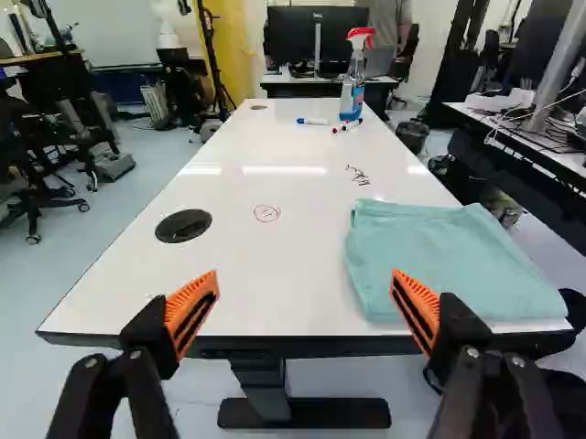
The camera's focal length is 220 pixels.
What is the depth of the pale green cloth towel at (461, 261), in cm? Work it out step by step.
Real size ≈ 24.2 cm
Endpoints: (345, 260), (532, 262)
Size in pixels = √((532 − 345)² + (262 − 260)²) = 187 px
Distance from the camera = focal length × real size ÷ size in pixels = 220 × 24.2 ÷ 187 = 28.5 cm
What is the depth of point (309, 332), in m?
0.230
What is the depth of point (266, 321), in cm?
23.9
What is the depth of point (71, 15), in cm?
326.1
